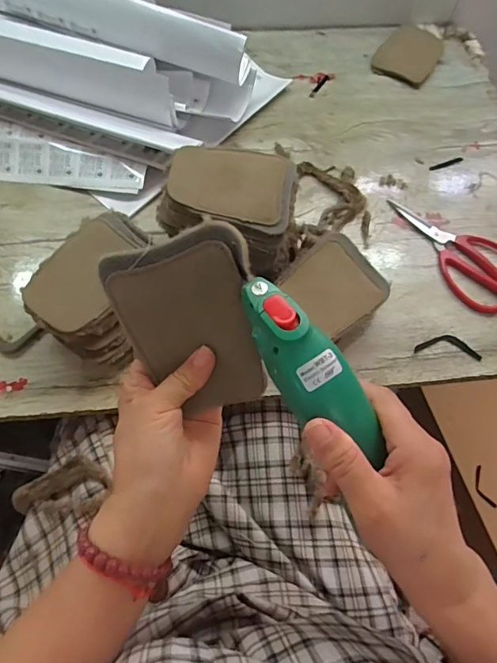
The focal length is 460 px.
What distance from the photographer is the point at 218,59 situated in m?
0.579

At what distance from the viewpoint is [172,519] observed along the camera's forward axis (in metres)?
0.293

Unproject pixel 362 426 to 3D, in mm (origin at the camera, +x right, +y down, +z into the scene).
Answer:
(69, 57, 277)

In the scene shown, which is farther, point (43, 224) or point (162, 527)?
point (43, 224)

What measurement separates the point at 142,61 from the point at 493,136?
0.504 m

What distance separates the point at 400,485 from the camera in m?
0.256

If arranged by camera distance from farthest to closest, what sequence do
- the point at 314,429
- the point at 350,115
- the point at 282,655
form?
the point at 350,115 → the point at 282,655 → the point at 314,429

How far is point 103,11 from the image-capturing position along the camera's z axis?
1.893 feet

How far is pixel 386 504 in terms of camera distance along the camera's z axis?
9.78 inches

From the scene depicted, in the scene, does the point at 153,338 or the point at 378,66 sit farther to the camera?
the point at 378,66

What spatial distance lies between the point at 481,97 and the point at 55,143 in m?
0.632

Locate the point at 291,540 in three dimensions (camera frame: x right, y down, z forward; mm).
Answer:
(43, 207, 455)

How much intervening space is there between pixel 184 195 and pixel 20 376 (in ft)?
0.835

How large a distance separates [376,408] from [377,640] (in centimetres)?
16.7

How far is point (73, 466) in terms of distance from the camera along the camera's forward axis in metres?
0.459

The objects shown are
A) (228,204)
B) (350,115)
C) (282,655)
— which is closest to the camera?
(282,655)

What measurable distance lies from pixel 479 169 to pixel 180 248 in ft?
1.788

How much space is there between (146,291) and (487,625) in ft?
0.903

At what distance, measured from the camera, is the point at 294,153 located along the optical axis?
2.108 feet

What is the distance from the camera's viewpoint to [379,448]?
274mm

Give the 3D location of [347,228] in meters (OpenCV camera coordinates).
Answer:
(0.126, -0.133, 0.591)

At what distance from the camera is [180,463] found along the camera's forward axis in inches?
11.65
